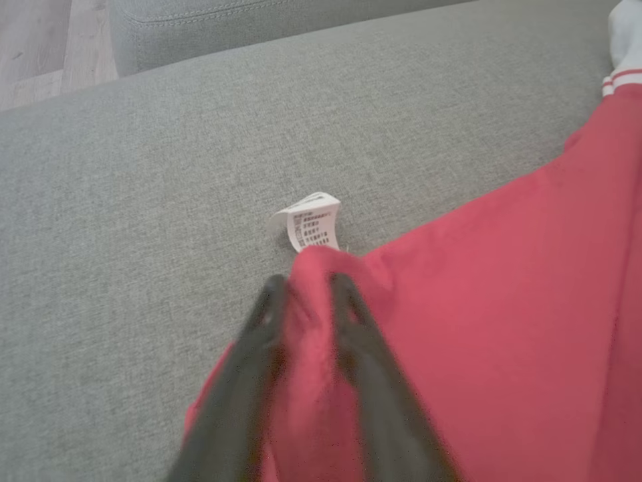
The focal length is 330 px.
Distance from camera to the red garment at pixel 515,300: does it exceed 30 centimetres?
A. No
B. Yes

A.

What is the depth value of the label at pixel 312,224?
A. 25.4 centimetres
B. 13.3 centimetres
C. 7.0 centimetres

B.

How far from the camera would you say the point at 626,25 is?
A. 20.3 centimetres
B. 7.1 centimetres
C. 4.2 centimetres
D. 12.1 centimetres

A.

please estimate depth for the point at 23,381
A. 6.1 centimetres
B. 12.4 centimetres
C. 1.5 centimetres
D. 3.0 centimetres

B.

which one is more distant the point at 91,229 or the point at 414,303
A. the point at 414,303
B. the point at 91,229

B.

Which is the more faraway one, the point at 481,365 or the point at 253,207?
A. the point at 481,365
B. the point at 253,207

B.

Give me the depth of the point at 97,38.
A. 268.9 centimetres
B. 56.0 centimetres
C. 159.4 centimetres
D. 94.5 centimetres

D.

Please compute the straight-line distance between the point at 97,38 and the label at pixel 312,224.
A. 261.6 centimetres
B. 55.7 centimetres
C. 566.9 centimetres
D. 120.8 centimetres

D.

